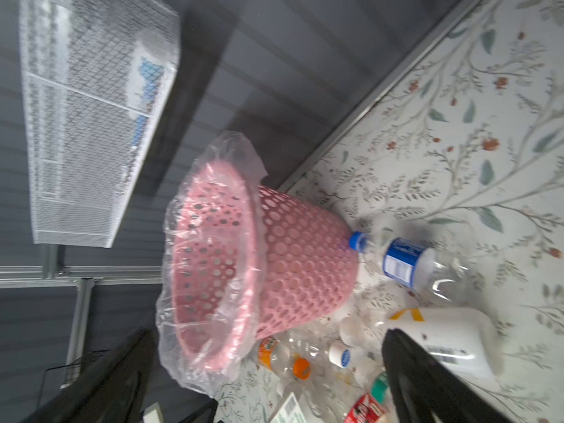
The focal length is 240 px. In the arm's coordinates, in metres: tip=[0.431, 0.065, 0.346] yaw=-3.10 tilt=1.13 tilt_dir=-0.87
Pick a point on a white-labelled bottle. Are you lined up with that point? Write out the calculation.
White-labelled bottle: at (455, 332)
Going straight down, the gripper lands at: (472, 308)
Error right in the picture: about -0.013 m
Error up in the picture: about -0.021 m
Picture right, in the arm's axes = (cos(yaw), sin(yaw)) = (cos(-3.10), sin(-3.10)) = (-0.999, -0.042)
Picture up, in the arm's axes = (-sin(yaw), cos(yaw)) = (0.042, -0.999)
Move = error right * picture right + error up * picture up = -0.013 * (-0.999, -0.042) + (-0.021) * (0.042, -0.999) = (0.012, 0.022) m
New position = tip + move = (0.431, 0.065) + (0.012, 0.022) = (0.443, 0.087) m
Length of the move = sqrt(0.012^2 + 0.022^2) = 0.025 m
Lined up (within 0.02 m)? 0.025 >= 0.02, so no
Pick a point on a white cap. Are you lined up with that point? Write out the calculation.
White cap: at (350, 323)
Going straight down, the gripper lands at: (472, 308)
Error right in the picture: about -0.184 m
Error up in the picture: about -0.031 m
Picture right, in the arm's axes = (cos(yaw), sin(yaw)) = (cos(-3.10), sin(-3.10)) = (-0.999, -0.042)
Picture up, in the arm's axes = (-sin(yaw), cos(yaw)) = (0.042, -0.999)
Move = error right * picture right + error up * picture up = -0.184 * (-0.999, -0.042) + (-0.031) * (0.042, -0.999) = (0.183, 0.039) m
New position = tip + move = (0.431, 0.065) + (0.183, 0.039) = (0.614, 0.104) m
Length of the move = sqrt(0.183^2 + 0.039^2) = 0.187 m
Lined up (within 0.02 m)? 0.187 >= 0.02, so no
